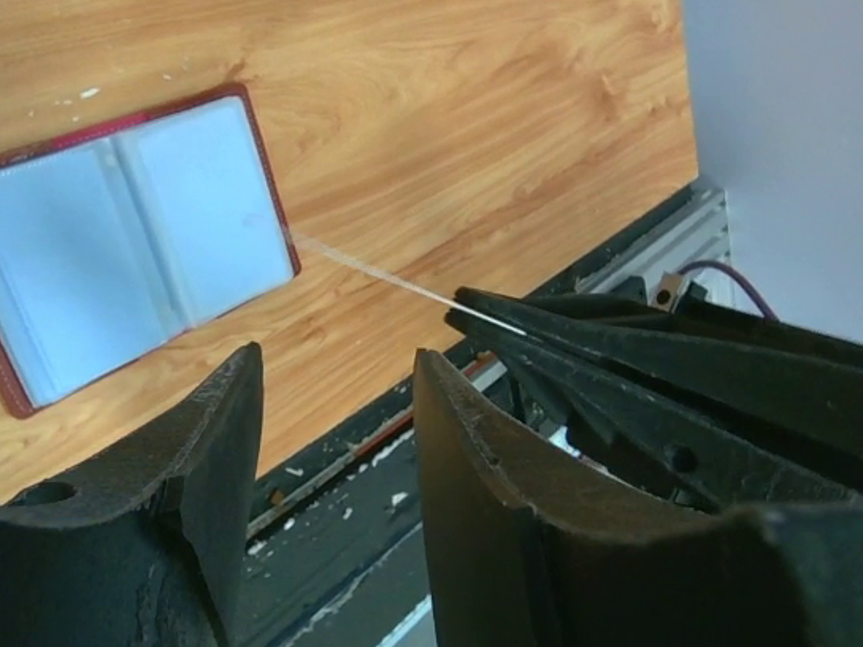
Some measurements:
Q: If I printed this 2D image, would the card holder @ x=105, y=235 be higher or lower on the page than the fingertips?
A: Higher
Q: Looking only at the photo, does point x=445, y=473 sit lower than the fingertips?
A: Yes
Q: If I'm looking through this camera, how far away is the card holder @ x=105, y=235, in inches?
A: 11.7in
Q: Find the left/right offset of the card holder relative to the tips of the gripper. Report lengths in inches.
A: Left 4.0in
